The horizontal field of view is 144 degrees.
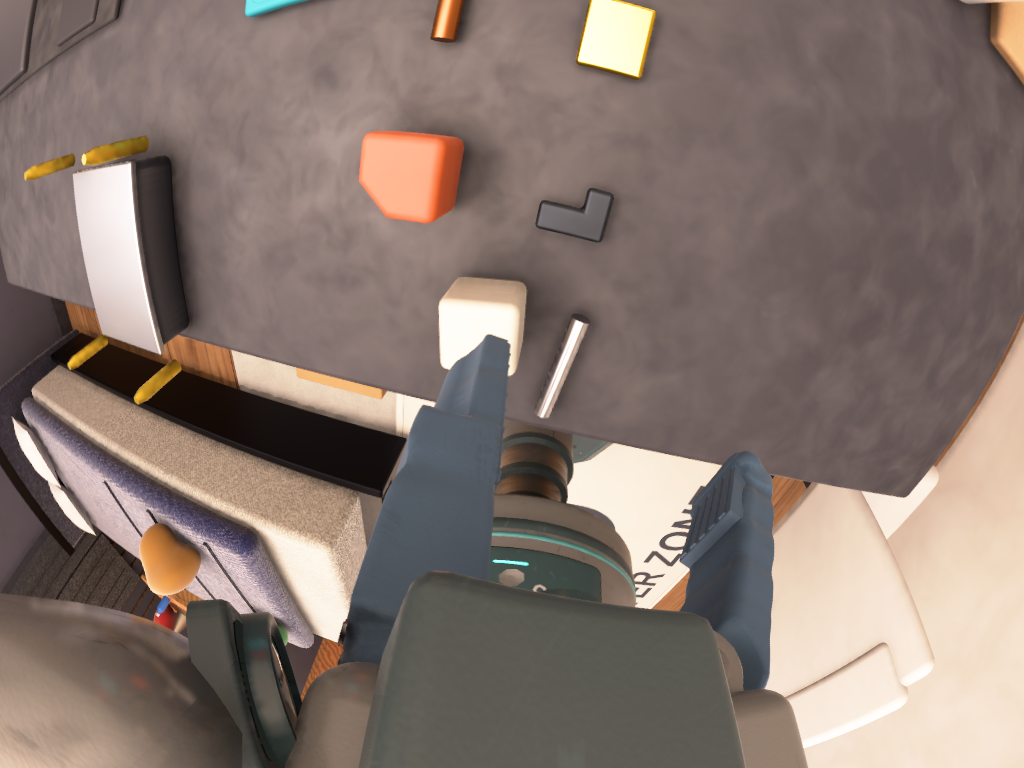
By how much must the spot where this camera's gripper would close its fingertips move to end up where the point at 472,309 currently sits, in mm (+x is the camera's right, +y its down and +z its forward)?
(-18, -41, 85)

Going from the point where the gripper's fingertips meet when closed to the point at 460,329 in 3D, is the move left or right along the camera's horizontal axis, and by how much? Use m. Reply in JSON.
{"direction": "left", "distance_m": 0.026}

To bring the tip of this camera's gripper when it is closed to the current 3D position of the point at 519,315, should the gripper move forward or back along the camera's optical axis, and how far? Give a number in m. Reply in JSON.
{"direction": "forward", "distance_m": 0.087}

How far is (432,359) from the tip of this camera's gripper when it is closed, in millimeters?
177

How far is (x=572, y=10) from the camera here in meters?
0.169

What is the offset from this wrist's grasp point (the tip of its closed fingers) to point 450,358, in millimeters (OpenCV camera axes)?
(-34, -14, 105)

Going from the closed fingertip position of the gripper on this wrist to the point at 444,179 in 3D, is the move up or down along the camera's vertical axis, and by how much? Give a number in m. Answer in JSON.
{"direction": "up", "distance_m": 0.110}

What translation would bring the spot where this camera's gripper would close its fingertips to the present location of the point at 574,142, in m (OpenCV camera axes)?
(0.043, -0.145, 0.067)

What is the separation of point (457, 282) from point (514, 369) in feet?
0.226

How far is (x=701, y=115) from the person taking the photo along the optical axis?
194 mm

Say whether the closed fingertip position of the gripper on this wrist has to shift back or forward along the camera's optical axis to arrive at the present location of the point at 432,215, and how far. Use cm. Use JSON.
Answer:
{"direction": "forward", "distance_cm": 5.7}

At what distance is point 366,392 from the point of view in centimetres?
107.4

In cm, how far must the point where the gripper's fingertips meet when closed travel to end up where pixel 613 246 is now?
15.1

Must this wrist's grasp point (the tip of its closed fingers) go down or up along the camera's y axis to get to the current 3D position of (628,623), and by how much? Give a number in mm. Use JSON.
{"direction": "down", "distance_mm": 23}

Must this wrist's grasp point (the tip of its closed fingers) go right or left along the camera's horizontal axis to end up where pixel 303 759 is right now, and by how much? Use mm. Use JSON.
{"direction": "left", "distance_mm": 17}

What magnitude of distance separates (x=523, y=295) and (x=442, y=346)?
0.198 ft

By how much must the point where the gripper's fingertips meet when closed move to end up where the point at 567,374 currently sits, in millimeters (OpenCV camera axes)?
(46, -5, 147)

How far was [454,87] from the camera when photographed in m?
0.205

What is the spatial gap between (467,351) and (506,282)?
55 millimetres

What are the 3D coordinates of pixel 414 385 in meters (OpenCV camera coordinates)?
(-0.081, 0.001, 0.334)
